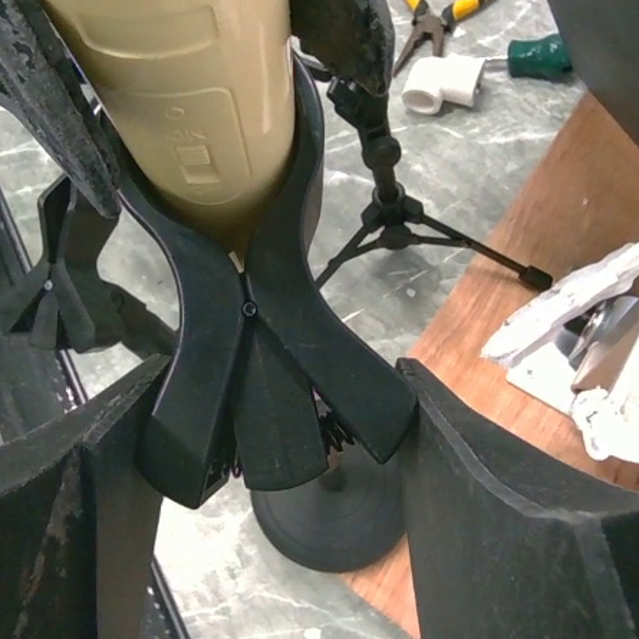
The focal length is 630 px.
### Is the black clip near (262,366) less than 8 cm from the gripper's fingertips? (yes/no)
Yes

